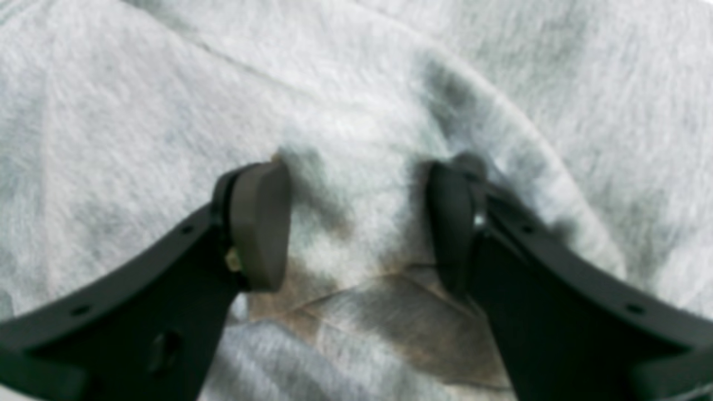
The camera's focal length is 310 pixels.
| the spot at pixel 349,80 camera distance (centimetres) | 11.3 |
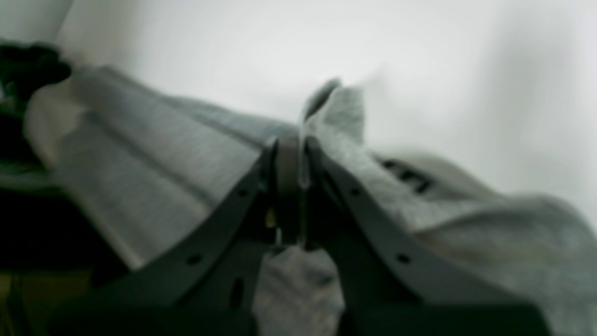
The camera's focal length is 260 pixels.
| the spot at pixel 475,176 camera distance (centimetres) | 17.6 |
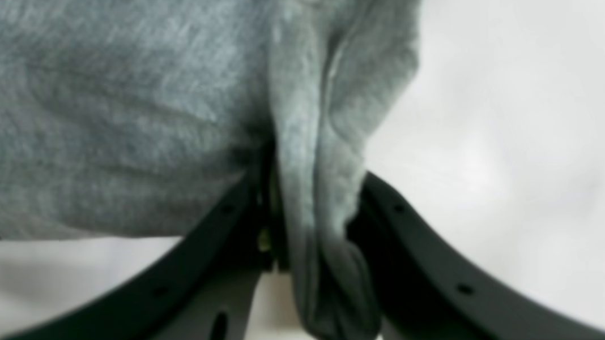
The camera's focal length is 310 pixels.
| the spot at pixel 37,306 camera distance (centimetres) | 12.4 |
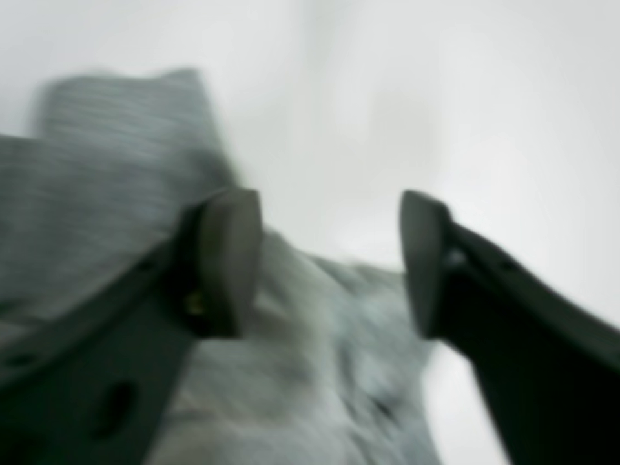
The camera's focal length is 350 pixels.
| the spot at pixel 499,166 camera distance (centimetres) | 23.4 |
